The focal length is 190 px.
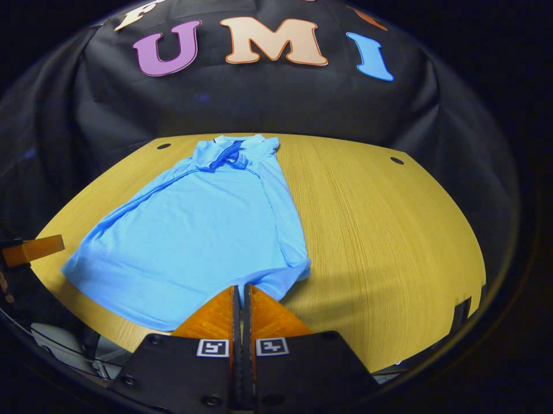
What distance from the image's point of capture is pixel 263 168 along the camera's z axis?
376 mm

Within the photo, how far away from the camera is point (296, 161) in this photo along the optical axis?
0.44 meters

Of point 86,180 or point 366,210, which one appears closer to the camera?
point 366,210

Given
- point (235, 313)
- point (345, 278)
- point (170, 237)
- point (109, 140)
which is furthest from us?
point (109, 140)

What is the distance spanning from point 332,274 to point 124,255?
0.949 ft

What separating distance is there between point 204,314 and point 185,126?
0.74 meters

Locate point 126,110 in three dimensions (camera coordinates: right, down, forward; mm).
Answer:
(-596, -486, 473)

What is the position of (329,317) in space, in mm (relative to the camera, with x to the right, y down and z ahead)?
(64, 131, 160)

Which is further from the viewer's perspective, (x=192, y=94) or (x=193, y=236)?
(x=192, y=94)

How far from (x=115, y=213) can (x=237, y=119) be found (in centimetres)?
54.9

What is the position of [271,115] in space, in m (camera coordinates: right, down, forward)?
(-0.004, -0.377, 0.595)

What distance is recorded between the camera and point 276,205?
0.29 meters

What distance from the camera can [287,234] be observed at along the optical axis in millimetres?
247

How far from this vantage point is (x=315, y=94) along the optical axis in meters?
0.53

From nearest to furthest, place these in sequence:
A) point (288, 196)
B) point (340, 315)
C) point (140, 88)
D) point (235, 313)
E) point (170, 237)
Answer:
point (235, 313) < point (340, 315) < point (170, 237) < point (288, 196) < point (140, 88)

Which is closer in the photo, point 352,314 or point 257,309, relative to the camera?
point 257,309

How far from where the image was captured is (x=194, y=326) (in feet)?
0.24

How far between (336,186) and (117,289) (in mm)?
421

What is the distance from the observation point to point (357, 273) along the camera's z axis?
204 millimetres

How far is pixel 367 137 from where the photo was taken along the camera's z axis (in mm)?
636

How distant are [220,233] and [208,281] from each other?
82 millimetres

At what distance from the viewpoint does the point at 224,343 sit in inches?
2.31

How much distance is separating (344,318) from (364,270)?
77 millimetres
